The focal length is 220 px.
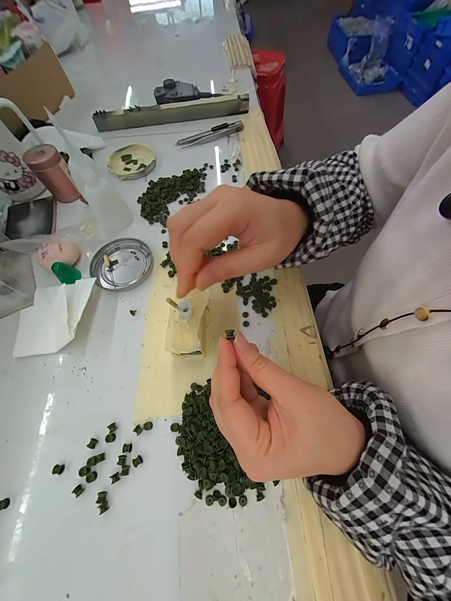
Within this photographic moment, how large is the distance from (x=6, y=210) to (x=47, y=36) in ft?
2.091

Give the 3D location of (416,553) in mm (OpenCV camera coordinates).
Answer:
(123, 163, 142)

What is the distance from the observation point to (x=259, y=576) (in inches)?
6.62

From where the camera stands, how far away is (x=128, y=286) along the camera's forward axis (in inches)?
10.95

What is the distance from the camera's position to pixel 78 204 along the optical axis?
353 millimetres

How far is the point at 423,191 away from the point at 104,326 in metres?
0.344

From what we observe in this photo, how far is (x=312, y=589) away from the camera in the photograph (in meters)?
0.162

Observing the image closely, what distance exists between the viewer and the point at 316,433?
0.137 meters

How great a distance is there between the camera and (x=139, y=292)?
0.275m

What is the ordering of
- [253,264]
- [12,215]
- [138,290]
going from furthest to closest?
[12,215], [138,290], [253,264]

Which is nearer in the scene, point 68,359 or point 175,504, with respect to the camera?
point 175,504

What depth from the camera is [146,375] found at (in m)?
0.233

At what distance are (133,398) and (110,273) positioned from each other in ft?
0.525

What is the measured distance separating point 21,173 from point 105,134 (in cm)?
18.2

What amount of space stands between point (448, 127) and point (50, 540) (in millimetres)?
465

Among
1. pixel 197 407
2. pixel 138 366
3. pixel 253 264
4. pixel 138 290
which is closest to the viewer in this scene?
pixel 253 264

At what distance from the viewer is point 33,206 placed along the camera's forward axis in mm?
339

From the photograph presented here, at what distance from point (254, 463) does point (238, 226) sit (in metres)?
0.152

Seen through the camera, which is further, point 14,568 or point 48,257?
point 48,257

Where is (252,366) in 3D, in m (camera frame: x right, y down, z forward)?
(0.019, 0.047, 0.157)

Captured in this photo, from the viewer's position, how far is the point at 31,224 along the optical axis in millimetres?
326

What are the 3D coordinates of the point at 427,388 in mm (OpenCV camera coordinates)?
(150, 66, 163)

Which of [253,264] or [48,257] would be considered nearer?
[253,264]
